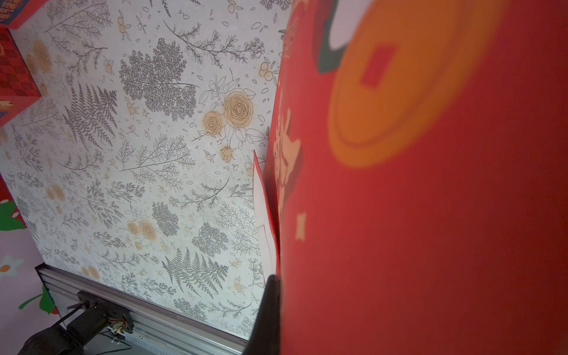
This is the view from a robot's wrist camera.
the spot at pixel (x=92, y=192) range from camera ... 39.4 cm
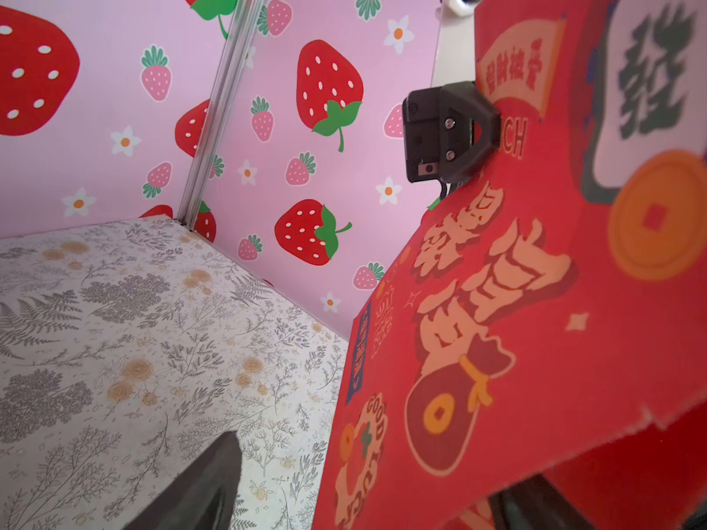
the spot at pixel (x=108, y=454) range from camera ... 37.3 cm
